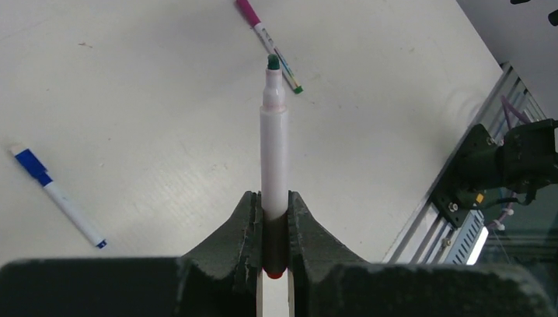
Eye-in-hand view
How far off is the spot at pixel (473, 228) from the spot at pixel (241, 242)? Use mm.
557 millimetres
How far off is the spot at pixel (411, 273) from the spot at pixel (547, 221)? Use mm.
784 millimetres
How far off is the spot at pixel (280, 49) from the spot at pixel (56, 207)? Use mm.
299 millimetres
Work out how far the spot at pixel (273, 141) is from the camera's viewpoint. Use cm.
10.2 centimetres
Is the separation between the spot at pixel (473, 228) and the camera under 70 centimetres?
Yes
